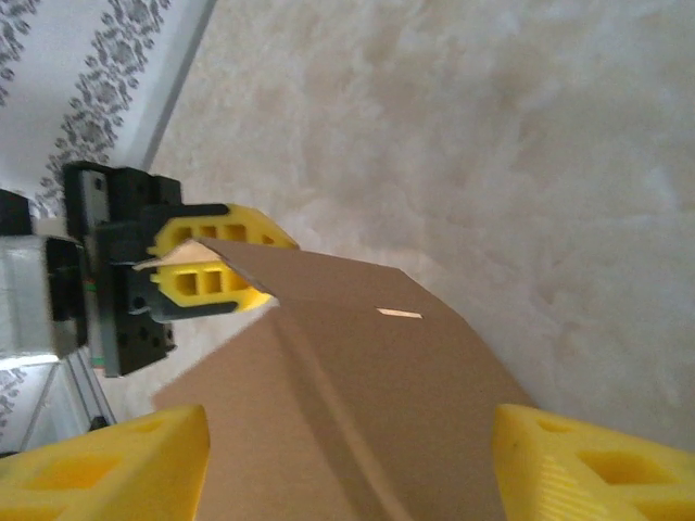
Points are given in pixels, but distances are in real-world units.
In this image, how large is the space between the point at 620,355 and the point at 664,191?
0.276ft

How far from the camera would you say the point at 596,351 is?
21.6 centimetres

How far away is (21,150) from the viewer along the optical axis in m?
0.565

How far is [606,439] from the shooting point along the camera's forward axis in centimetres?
7.3

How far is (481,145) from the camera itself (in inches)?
11.00

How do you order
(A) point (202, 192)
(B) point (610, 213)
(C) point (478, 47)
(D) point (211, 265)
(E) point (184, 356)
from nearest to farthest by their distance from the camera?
(D) point (211, 265)
(B) point (610, 213)
(C) point (478, 47)
(E) point (184, 356)
(A) point (202, 192)

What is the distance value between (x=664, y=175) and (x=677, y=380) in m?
0.100

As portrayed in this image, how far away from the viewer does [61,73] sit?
0.558 m

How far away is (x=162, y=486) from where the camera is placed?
7.2cm

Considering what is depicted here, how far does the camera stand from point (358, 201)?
1.118 feet

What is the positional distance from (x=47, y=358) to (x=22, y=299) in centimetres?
2.1

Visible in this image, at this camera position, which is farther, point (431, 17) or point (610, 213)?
point (431, 17)

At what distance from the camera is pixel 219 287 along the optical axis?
0.200 meters

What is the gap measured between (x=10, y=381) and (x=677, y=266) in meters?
0.864

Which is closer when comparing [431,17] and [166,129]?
[431,17]

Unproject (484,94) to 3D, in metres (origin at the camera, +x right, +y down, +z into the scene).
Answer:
(0.092, -0.114, 0.285)

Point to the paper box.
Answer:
(358,380)

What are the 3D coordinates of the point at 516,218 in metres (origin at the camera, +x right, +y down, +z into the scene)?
(0.101, -0.028, 0.256)
